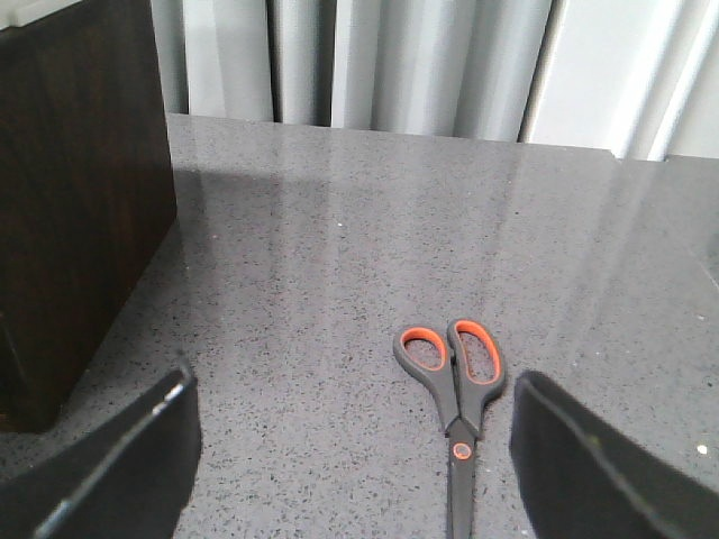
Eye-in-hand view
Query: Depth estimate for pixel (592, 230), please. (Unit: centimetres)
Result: 56.3 cm
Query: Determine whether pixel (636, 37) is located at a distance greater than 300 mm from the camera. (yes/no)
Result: Yes
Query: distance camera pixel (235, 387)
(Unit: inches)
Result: 14.2 in
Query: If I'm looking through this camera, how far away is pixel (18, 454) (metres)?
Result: 0.310 m
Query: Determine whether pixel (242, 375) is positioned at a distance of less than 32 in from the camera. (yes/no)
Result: Yes
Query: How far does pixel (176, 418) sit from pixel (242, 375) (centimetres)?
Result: 28.5 cm
